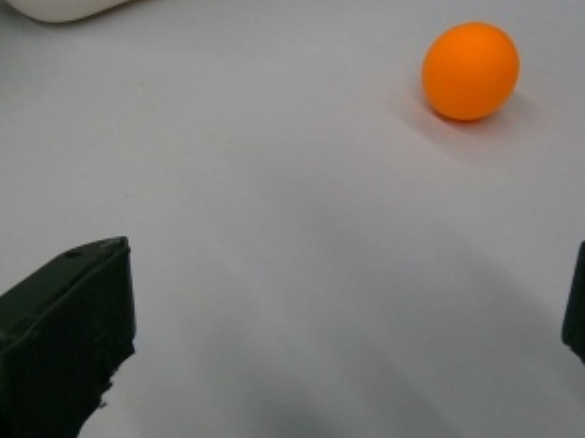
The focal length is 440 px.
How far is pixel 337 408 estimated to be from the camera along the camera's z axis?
130 mm

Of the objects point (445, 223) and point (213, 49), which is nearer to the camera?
point (445, 223)

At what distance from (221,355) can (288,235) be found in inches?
1.98

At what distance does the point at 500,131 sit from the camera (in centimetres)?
19.4

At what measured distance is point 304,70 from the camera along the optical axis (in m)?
0.23

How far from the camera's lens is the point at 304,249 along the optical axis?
0.538ft

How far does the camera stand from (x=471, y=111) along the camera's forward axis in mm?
186

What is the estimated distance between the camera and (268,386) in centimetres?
13.6

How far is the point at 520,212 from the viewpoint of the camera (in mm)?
167

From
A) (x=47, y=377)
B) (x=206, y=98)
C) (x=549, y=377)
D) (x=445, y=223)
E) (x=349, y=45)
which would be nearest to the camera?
(x=47, y=377)

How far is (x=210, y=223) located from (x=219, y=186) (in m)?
0.02

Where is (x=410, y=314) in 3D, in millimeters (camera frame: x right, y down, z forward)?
(39, 32, 146)

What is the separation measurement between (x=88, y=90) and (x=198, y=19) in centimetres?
7.9

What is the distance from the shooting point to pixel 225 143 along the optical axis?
199 millimetres

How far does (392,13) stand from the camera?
0.839ft

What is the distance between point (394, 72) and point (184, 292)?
14.9 cm

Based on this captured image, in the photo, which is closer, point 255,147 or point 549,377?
point 549,377

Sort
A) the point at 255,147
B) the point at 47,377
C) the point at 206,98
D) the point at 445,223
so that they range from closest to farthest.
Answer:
the point at 47,377 < the point at 445,223 < the point at 255,147 < the point at 206,98

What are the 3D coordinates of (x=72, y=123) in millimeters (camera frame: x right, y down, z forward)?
(-105, -46, 214)

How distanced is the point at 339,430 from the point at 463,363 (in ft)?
0.14

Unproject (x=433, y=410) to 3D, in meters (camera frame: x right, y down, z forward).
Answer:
(0.041, 0.056, 0.128)

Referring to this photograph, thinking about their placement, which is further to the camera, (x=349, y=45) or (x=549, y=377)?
(x=349, y=45)

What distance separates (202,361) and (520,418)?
0.10 metres
